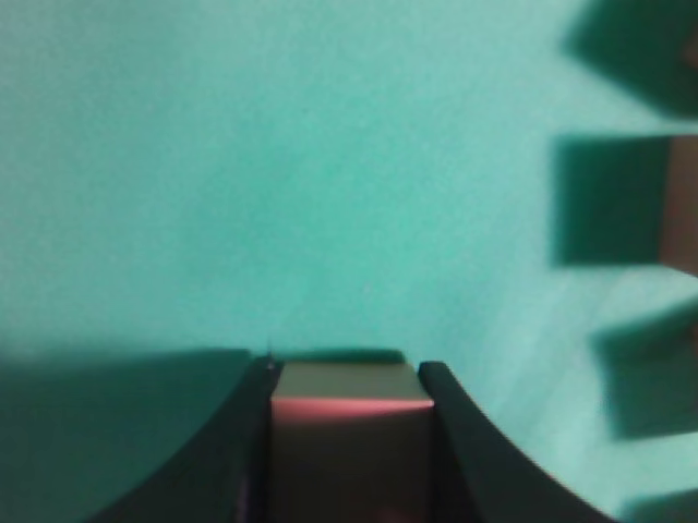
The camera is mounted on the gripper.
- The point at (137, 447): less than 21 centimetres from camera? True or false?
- True
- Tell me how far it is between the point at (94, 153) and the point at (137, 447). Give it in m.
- About 0.069 metres, straight-line.
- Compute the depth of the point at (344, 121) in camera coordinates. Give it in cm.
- Approximately 11.7 centimetres.
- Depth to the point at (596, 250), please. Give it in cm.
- Estimated at 12.5 centimetres.
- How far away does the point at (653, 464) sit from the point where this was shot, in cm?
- Roughly 13.7 centimetres from the viewpoint.
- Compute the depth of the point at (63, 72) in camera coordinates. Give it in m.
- About 0.114 metres from the camera.
